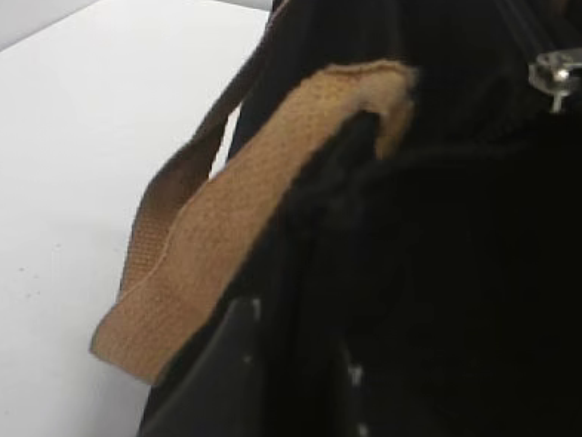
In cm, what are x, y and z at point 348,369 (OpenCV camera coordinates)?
(0.7, 1.9, 9.3)

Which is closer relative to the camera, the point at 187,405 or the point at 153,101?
the point at 187,405

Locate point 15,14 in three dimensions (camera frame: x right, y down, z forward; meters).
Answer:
(-0.222, -0.165, 0.576)

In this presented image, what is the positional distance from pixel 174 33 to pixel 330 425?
24.05 inches

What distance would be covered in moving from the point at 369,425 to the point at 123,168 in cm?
38.7

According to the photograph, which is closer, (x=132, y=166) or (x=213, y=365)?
(x=213, y=365)

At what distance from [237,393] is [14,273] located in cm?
29.8

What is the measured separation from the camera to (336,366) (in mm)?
95

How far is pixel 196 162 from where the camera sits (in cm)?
24.4

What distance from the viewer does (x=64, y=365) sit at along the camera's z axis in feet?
1.020

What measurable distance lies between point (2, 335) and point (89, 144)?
17.6 centimetres

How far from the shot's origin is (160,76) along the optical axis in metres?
0.569

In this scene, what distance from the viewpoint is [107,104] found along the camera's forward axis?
1.698 feet

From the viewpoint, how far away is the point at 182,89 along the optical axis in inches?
21.73

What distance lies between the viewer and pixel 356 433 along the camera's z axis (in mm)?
80

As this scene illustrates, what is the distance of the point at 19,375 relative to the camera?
0.996 feet

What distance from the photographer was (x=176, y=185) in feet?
0.799

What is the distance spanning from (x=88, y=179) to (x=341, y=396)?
1.213ft

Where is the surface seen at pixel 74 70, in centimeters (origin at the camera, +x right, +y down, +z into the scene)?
(-17.0, -11.6, 56.3)
